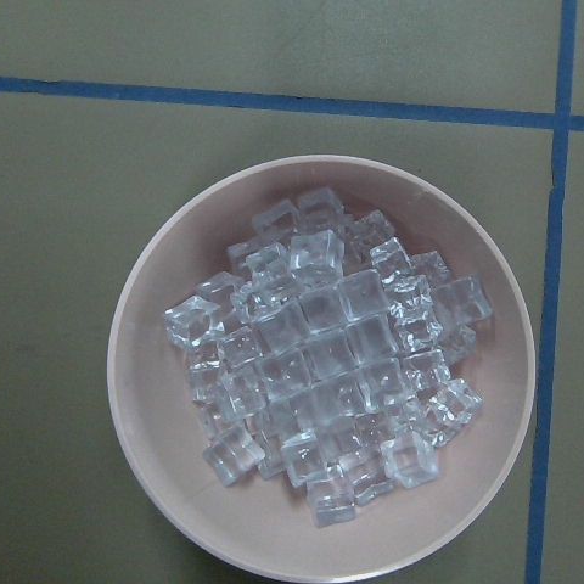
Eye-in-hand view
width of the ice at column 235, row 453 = 2.7 cm
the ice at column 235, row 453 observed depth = 31.5 cm
